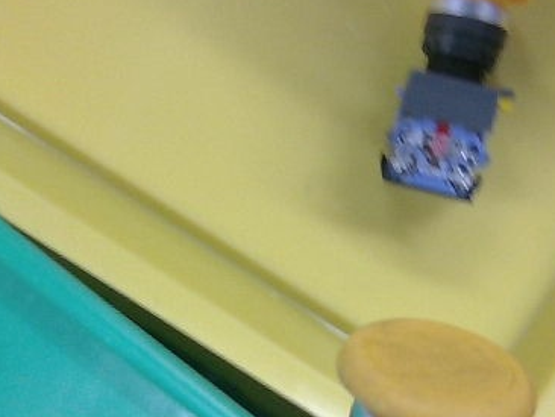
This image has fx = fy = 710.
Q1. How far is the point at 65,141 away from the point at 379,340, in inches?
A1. Looks like 7.2 inches.

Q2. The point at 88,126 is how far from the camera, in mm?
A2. 285 millimeters from the camera.

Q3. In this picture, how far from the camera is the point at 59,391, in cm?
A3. Roughly 28.8 centimeters.

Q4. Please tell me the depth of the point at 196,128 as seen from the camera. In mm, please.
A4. Estimated at 280 millimeters.

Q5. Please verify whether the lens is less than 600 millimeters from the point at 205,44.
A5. Yes

